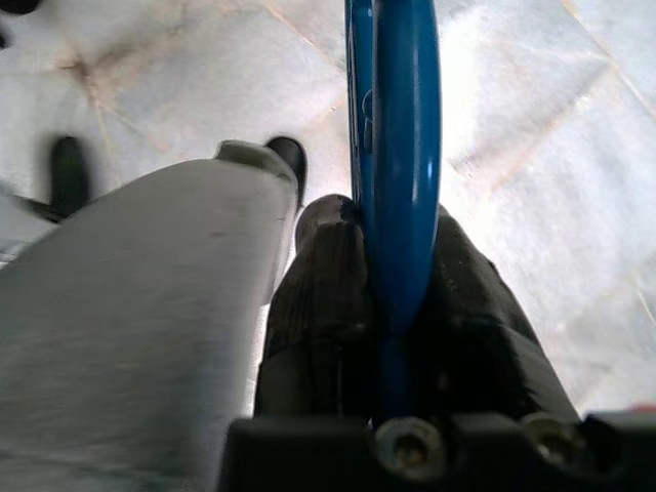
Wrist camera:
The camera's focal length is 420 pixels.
Q1. Measured from the camera, is pixel column 397, row 296 farther than pixel column 73, row 193? Return a boolean.
A1. False

Q2. Find the depth of pixel column 513, row 36.
A2. 568 millimetres.

Q3. Estimate depth: pixel column 496, row 113.
A3. 590 millimetres.

Q4. Pixel column 586, row 418 or pixel column 9, row 168, which one's closer?
A4. Pixel column 586, row 418.

Q5. I want to know how far pixel column 513, row 36 is from pixel column 496, row 113.
A5. 102 millimetres.

Q6. distance from pixel column 73, row 193 to pixel column 397, row 296?
A6. 653 millimetres.

Q7. Depth to pixel column 506, row 242, please.
A7. 632 millimetres.

